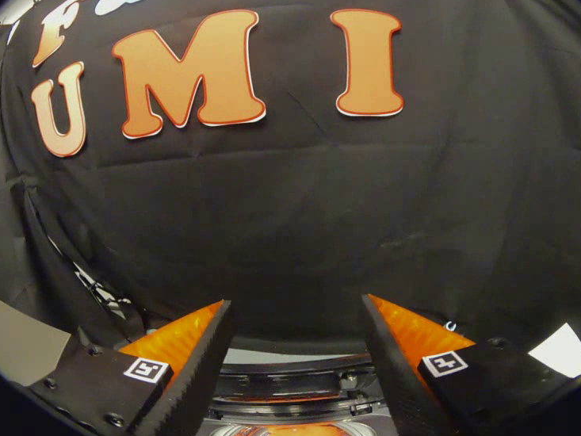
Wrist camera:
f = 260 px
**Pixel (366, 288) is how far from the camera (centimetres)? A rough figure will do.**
85

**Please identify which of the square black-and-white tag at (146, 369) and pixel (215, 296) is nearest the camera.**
square black-and-white tag at (146, 369)

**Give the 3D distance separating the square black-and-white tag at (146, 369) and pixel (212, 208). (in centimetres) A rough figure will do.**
65

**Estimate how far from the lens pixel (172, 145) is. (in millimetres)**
588

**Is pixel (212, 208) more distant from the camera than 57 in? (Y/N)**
N.

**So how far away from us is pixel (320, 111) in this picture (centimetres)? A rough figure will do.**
55

